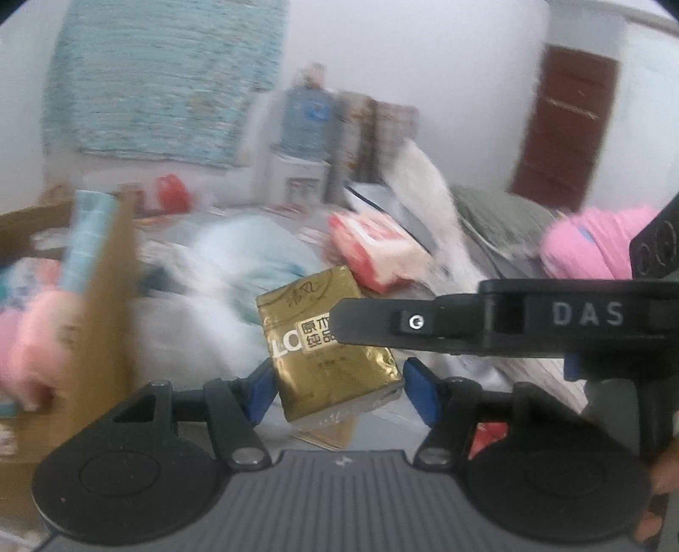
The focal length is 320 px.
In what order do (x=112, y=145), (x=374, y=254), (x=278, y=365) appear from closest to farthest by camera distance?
(x=278, y=365), (x=374, y=254), (x=112, y=145)

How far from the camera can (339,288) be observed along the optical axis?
15.5 centimetres

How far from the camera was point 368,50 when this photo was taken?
4.921 ft

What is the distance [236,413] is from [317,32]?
194.4 centimetres

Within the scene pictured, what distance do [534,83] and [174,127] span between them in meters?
2.927

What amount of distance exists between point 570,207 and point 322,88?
2107 millimetres

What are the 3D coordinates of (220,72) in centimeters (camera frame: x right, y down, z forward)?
(-65.7, -115.7, 130.8)

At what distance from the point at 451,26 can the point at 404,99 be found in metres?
0.733

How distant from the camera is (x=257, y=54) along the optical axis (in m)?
1.328

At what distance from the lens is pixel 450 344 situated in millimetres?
85

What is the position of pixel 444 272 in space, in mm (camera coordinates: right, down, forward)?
(143, -25, 441)

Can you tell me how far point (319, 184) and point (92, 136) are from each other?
1.351 m

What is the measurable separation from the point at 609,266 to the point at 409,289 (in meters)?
0.490

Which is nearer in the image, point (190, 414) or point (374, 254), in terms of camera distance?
point (190, 414)

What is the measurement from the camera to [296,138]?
1.548 metres

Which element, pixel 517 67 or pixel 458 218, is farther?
pixel 517 67

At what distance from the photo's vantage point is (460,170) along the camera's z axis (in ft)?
7.426

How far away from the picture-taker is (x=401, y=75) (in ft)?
5.449

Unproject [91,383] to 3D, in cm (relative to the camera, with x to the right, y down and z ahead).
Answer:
(-15.0, 5.6, 13.9)

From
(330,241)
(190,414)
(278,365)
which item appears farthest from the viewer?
(330,241)

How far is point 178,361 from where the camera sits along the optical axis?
208 mm

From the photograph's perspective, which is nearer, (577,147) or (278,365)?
(278,365)

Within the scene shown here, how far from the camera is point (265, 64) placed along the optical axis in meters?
1.381
